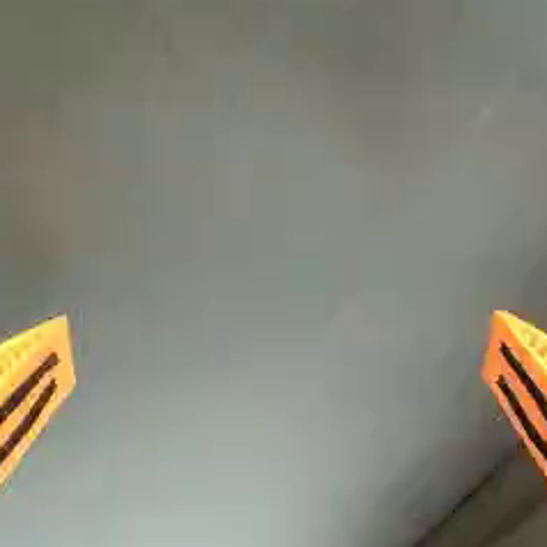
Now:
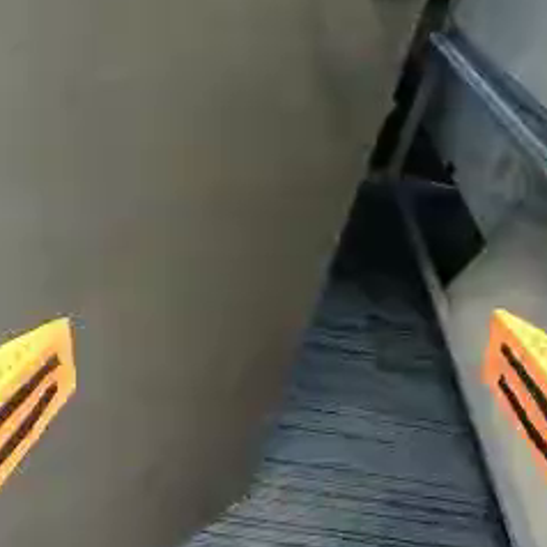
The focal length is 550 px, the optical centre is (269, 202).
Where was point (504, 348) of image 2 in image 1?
on the gripper
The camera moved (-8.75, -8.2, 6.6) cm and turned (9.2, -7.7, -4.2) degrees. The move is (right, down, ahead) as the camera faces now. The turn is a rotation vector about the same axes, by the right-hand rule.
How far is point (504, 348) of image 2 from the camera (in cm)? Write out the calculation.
Same point in image 1: it moves with the camera, so can't triangulate
Estimated depth: about 17.0 cm
